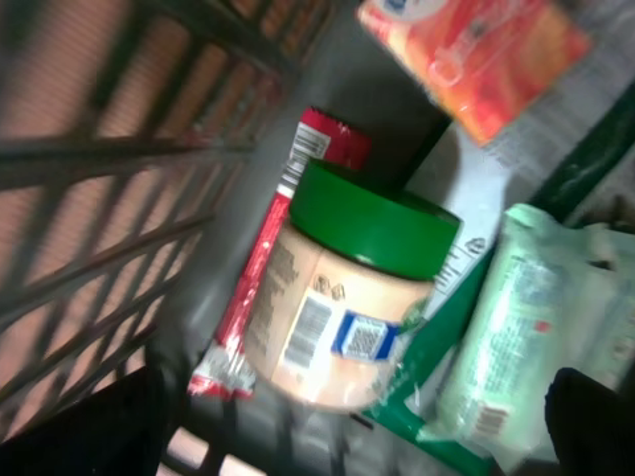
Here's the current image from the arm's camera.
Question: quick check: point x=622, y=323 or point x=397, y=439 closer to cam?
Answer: Point x=622, y=323, I think.

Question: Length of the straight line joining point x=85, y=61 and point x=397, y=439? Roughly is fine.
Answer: 9 in

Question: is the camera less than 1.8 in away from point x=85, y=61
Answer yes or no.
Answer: no

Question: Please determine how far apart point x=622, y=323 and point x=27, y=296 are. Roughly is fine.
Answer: ~8 in

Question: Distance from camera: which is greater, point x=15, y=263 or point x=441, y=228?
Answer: The farther one is point x=441, y=228.

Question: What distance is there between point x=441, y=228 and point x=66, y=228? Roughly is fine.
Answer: 4 in

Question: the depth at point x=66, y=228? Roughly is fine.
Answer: 4 in.

